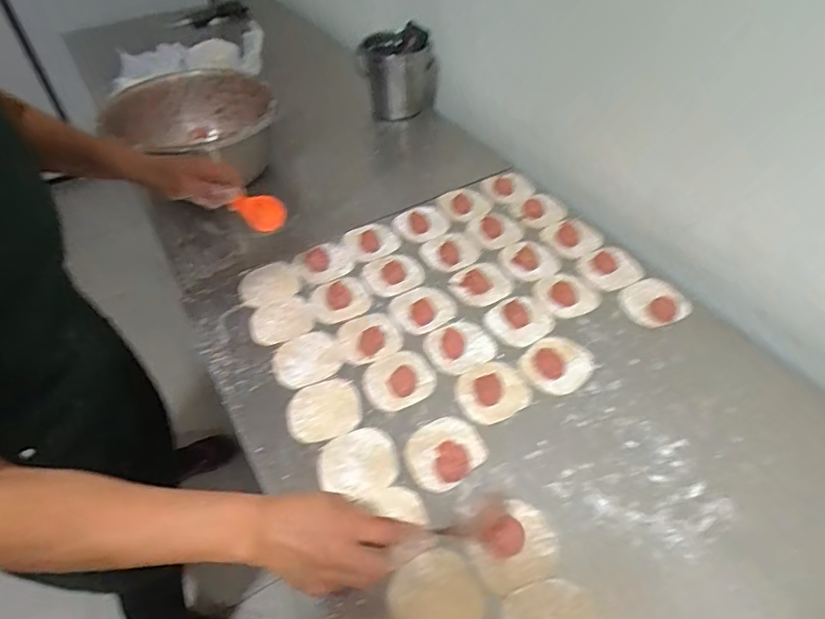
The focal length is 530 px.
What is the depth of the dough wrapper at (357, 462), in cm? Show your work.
Edges: (316, 464), (399, 464)
Actual size ~ 9.0 cm
Apparent size = 399 - 316 = 83 px
Depth = focal length * actual size / apparent size = 530 * 9.0 / 83 = 57.5 cm
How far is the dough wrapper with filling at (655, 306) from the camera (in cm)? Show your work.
Edges: (619, 303), (690, 303)
Actual size ~ 9.6 cm
Apparent size = 690 - 619 = 71 px
Depth = focal length * actual size / apparent size = 530 * 9.6 / 71 = 71.7 cm
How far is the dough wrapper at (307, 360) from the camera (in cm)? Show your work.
Edges: (273, 373), (338, 349)
Actual size ~ 8.9 cm
Apparent size = sqrt((338 - 273)**2 + (373 - 349)**2) = 69 px
Depth = focal length * actual size / apparent size = 530 * 8.9 / 69 = 68.4 cm
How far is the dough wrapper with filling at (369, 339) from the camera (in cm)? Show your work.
Edges: (340, 350), (396, 328)
Actual size ~ 7.8 cm
Apparent size = sqrt((396 - 340)**2 + (350 - 328)**2) = 60 px
Depth = focal length * actual size / apparent size = 530 * 7.8 / 60 = 68.9 cm
